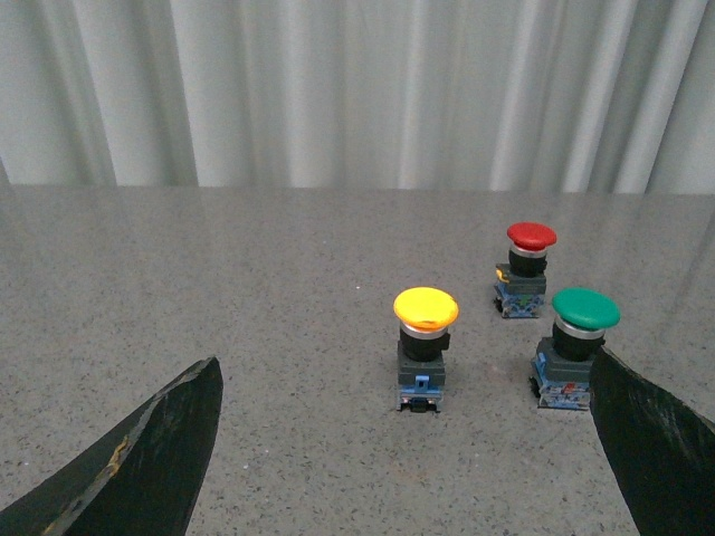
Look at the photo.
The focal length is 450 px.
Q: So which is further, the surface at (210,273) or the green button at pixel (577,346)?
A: the surface at (210,273)
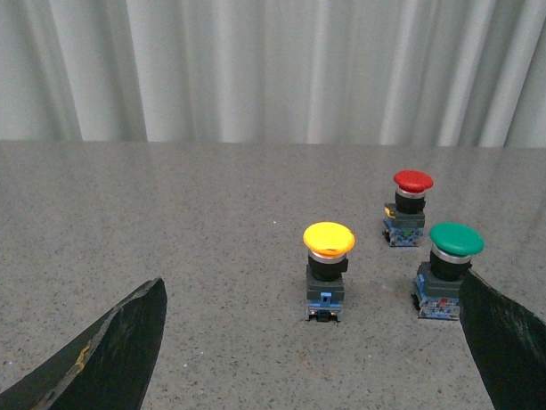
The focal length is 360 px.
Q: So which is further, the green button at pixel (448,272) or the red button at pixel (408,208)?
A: the red button
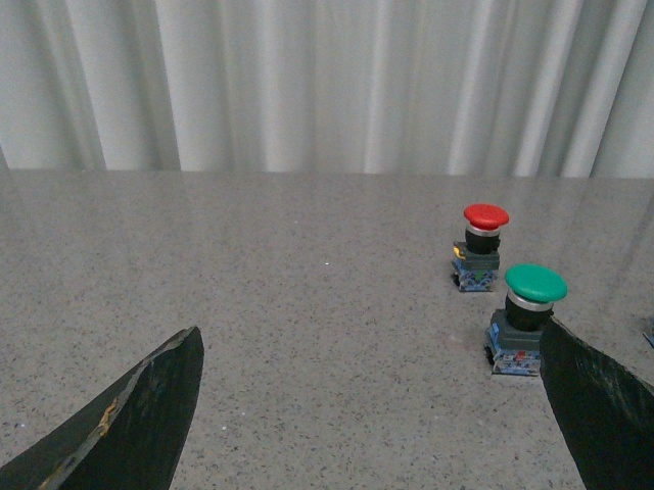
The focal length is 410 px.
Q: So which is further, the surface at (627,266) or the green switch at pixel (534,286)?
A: the surface at (627,266)
